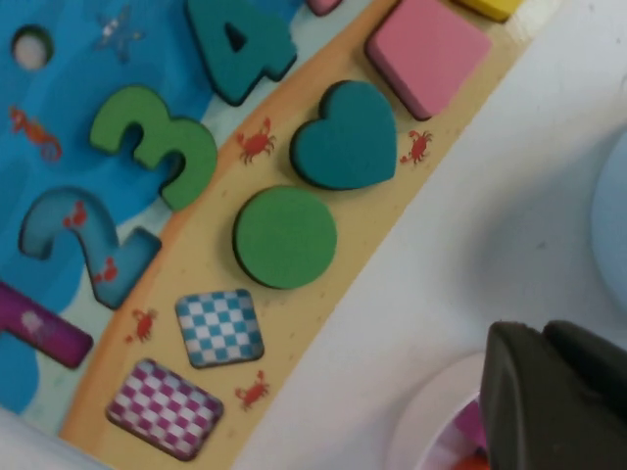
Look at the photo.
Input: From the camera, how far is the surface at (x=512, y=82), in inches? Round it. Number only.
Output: 9
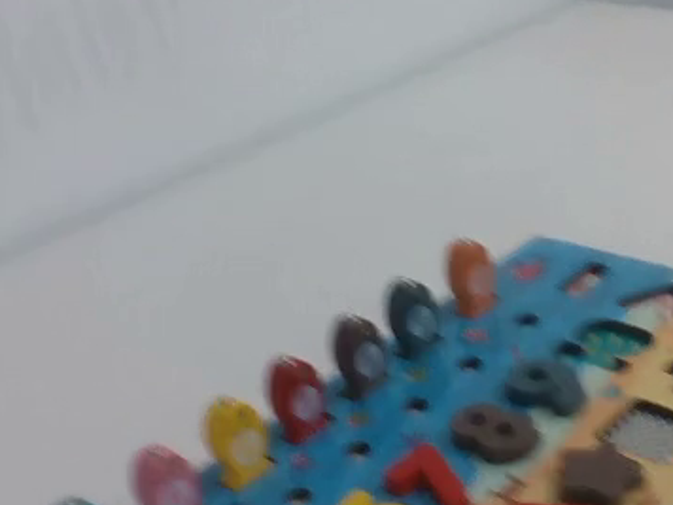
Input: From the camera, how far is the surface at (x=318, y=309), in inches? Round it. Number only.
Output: 24
